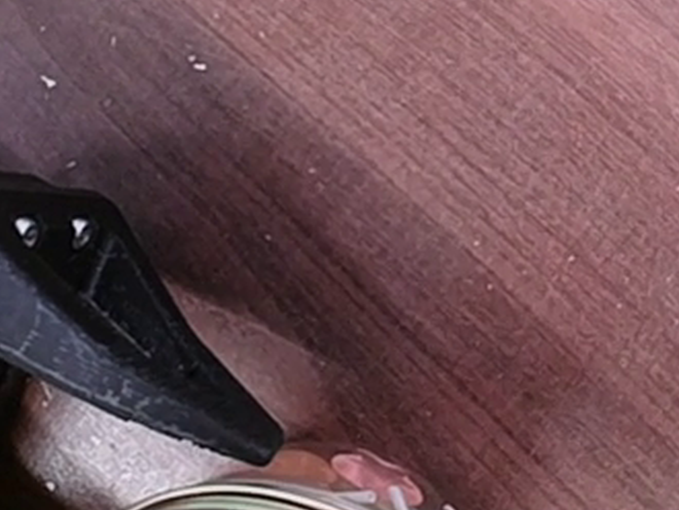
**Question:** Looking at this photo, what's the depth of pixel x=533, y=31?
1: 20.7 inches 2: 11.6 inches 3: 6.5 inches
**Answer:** 3: 6.5 inches

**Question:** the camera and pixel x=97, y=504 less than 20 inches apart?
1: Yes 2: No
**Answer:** 1: Yes

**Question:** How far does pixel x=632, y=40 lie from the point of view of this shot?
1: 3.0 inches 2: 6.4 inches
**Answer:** 2: 6.4 inches

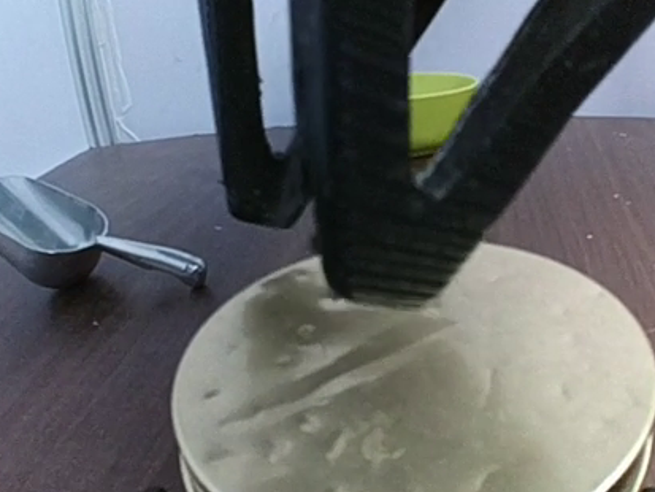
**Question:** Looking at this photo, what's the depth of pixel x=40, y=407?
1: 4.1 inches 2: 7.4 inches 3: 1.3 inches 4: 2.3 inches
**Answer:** 2: 7.4 inches

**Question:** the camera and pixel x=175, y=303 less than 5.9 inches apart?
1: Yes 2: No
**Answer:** 2: No

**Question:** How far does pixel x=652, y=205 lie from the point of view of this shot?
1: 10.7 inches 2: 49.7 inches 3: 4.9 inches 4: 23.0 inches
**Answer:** 1: 10.7 inches

